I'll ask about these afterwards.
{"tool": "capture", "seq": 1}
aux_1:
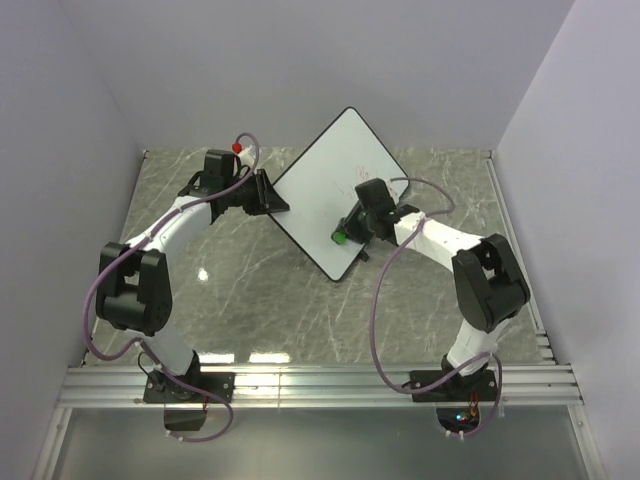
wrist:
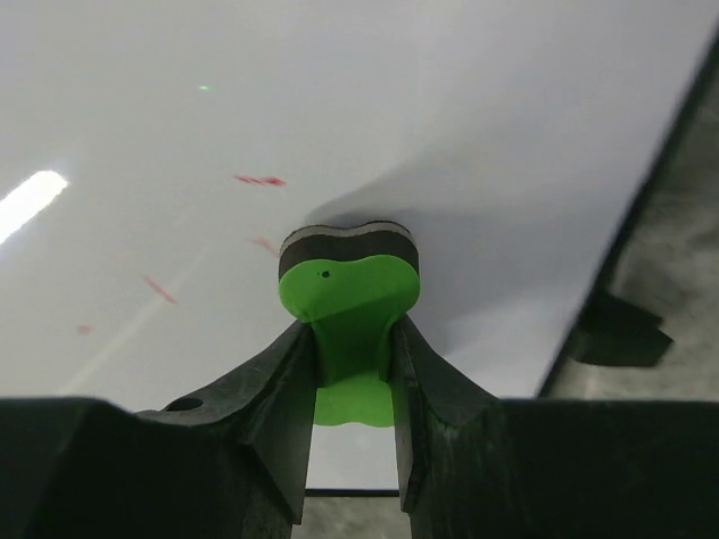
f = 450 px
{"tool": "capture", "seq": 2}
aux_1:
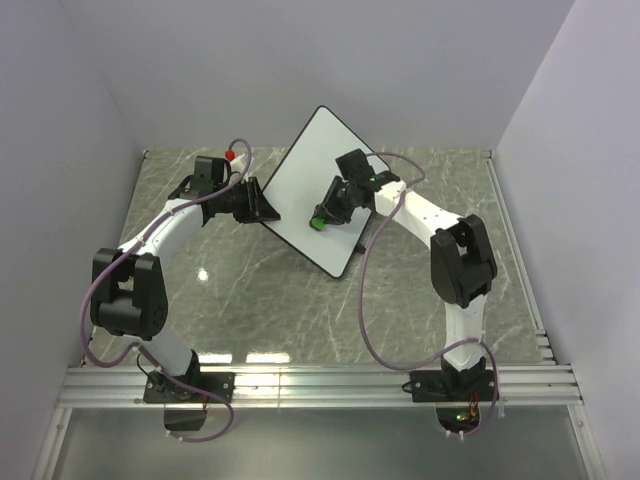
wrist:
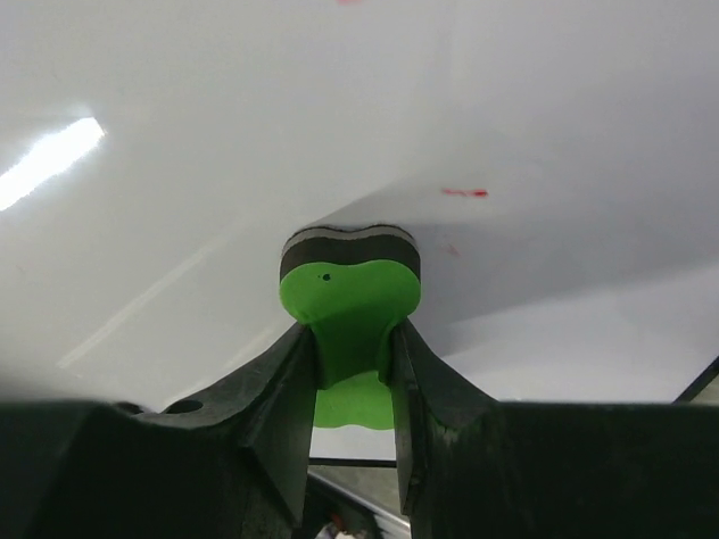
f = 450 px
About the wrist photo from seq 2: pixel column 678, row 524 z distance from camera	0.029 meters.
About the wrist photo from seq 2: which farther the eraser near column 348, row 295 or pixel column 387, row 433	Pixel column 387, row 433.
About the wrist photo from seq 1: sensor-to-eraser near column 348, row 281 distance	0.119 meters.
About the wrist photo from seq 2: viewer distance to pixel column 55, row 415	0.035 meters.
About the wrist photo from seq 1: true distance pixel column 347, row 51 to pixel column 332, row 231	0.047 meters.
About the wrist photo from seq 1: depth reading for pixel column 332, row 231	0.128 meters.
